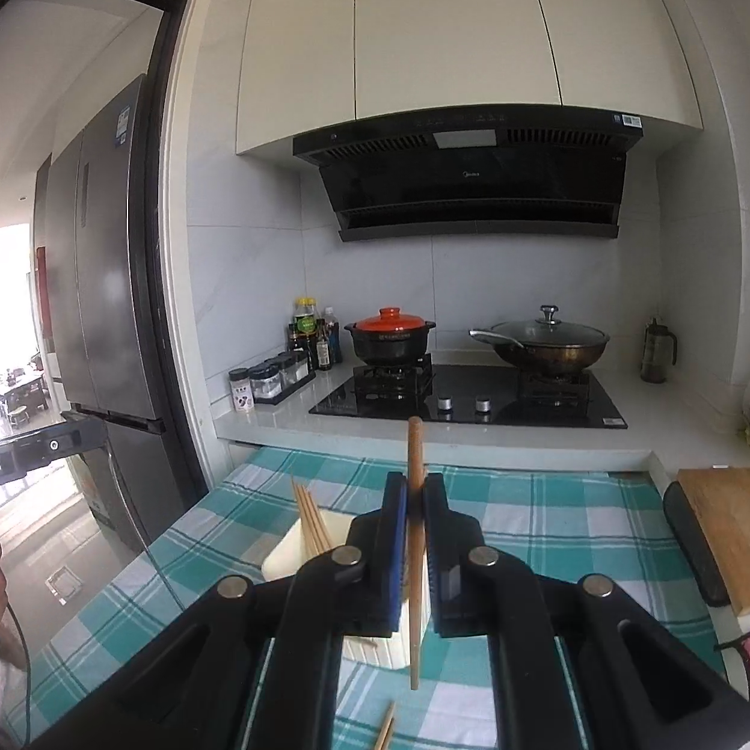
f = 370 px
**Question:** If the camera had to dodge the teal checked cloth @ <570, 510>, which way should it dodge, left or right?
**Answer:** left

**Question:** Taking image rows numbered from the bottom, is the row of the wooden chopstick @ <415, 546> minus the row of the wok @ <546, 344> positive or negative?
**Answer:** negative

